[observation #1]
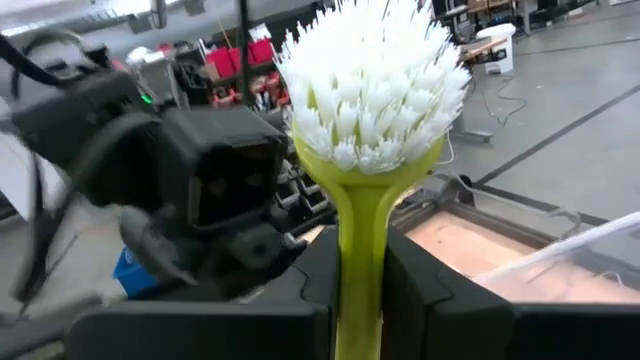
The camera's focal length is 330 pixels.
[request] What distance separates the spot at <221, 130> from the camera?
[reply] Approximately 13.9 centimeters
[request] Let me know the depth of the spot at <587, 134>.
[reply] Approximately 233.7 centimeters
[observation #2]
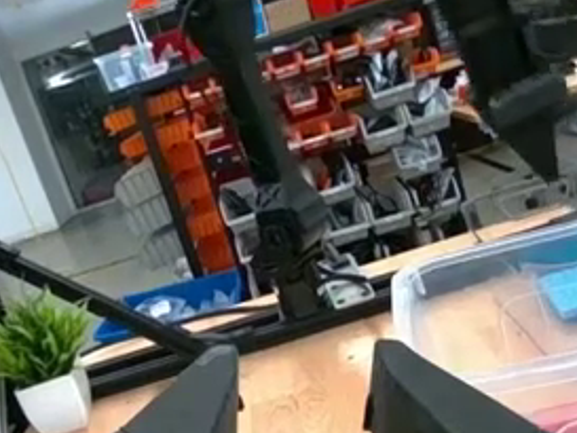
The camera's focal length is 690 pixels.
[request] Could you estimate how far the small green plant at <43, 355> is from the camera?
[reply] Approximately 70.5 centimeters
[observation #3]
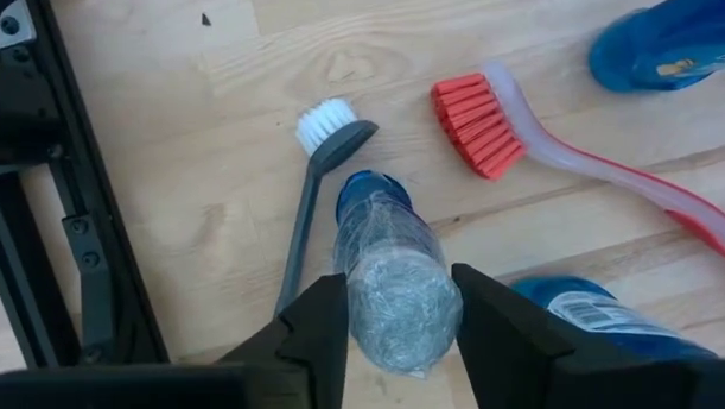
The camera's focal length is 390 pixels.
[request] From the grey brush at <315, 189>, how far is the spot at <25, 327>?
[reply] Approximately 20.2 centimeters
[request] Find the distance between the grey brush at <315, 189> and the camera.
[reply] Approximately 25.0 centimeters
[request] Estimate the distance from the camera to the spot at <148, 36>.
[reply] Approximately 24.1 centimeters
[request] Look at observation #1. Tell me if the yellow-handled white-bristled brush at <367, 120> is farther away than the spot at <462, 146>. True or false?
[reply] False
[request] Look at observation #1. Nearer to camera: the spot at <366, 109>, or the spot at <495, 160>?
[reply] The spot at <366, 109>
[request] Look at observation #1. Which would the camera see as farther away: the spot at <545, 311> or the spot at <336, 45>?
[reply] The spot at <336, 45>
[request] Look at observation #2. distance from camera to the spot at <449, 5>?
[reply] Approximately 60.6 centimeters
